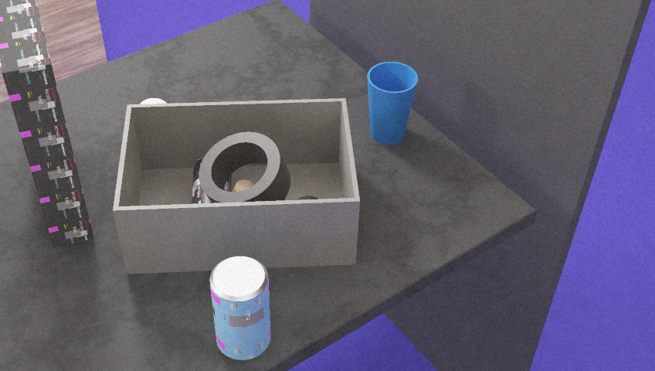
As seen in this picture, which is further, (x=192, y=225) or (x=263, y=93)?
(x=263, y=93)

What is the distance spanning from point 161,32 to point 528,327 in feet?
5.421

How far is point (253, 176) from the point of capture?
4.184ft

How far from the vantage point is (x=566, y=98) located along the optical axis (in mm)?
1220

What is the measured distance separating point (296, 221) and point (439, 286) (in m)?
0.695

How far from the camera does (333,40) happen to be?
167.3cm

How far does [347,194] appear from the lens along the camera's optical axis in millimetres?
1172

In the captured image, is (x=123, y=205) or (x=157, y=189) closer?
(x=123, y=205)

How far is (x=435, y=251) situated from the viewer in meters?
1.185

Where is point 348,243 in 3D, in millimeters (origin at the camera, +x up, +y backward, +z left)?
(-75, -1136, -27)

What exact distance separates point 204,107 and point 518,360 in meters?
0.776

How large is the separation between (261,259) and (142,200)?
0.691ft

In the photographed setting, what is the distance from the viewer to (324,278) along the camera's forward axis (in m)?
1.147

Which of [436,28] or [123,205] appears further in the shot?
[436,28]

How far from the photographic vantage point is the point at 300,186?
1263 millimetres

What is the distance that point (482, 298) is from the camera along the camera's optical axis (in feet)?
5.297

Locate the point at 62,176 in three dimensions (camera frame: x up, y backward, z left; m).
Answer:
(0.011, -1.096, 0.331)

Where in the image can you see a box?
[42, 121]
